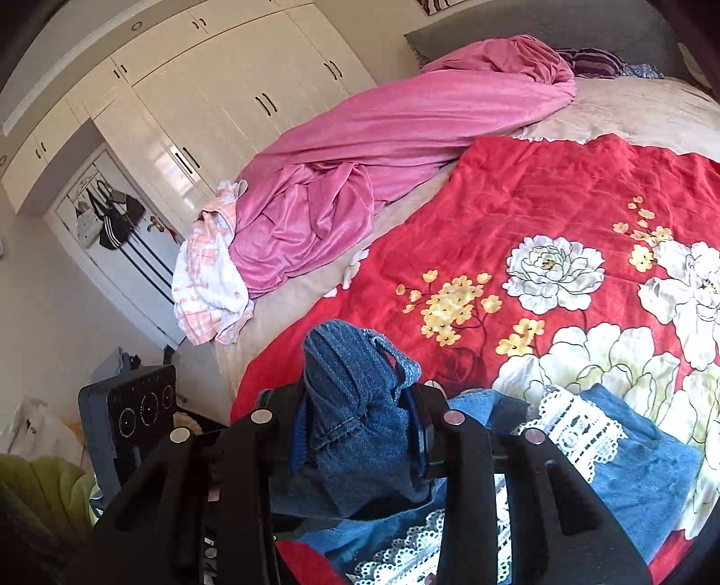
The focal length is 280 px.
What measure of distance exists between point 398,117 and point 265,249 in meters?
0.43

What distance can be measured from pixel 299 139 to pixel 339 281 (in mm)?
408

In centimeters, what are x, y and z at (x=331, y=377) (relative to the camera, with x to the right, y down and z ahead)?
(-1.0, 3.0, 9.7)

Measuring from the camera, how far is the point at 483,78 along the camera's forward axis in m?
0.48

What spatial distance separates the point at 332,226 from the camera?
1.873ft

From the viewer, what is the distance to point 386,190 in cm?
59.6

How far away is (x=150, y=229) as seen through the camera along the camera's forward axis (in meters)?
2.02

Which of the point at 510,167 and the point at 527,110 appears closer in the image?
the point at 510,167

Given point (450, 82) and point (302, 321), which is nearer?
point (302, 321)

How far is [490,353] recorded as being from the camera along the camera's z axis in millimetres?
217

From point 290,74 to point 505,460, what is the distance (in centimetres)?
271.9

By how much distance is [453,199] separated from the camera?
43.8 cm

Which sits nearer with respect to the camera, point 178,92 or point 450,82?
point 450,82

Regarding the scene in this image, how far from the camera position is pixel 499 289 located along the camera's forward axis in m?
0.26

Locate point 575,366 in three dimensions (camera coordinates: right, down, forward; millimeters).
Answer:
(171, 56, 161)

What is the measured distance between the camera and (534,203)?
32.4cm

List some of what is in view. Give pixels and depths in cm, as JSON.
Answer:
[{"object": "pink quilt", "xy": [383, 149], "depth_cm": 55.9}, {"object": "blanket", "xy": [540, 203], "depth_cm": 31.7}, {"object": "pants", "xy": [356, 405], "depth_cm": 9.1}]

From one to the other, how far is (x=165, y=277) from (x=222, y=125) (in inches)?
60.39
